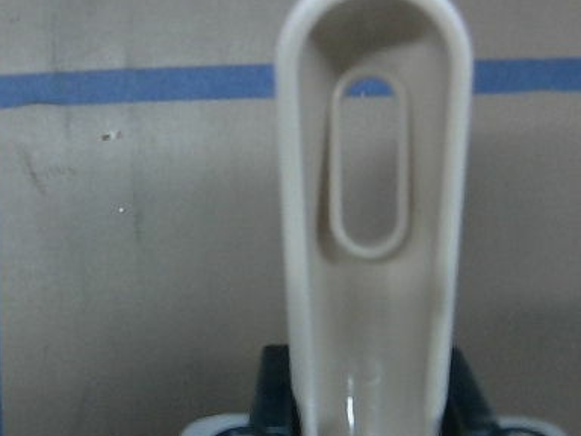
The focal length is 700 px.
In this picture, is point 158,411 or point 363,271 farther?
point 158,411

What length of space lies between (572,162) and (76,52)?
0.151 meters

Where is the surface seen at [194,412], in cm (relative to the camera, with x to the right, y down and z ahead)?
(-2.8, 5.8, 20.8)

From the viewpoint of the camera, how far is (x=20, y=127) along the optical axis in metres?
0.215

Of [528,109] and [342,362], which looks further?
[528,109]

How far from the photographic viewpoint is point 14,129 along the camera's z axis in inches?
8.45

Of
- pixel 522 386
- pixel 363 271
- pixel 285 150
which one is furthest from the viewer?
pixel 522 386

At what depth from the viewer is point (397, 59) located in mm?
172

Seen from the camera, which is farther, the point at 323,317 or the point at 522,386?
the point at 522,386

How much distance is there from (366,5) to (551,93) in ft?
0.265

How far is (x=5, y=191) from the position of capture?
0.704ft

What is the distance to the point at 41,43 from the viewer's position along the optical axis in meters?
0.214

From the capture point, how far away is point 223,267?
8.20 inches

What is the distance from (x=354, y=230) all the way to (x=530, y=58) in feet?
0.234

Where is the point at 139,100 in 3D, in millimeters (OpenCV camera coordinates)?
(-45, -35, 212)

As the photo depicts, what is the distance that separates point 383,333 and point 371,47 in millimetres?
66

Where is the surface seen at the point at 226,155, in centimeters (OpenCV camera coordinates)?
(-1.9, -1.9, 20.9)

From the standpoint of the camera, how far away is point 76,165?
0.213 meters

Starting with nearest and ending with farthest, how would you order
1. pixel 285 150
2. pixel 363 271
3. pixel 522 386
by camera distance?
1. pixel 285 150
2. pixel 363 271
3. pixel 522 386

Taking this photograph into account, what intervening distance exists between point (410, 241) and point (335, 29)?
0.189 feet

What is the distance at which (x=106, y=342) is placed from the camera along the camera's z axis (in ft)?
0.691

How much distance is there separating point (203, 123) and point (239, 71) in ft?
0.061

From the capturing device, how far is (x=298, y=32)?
0.140 metres
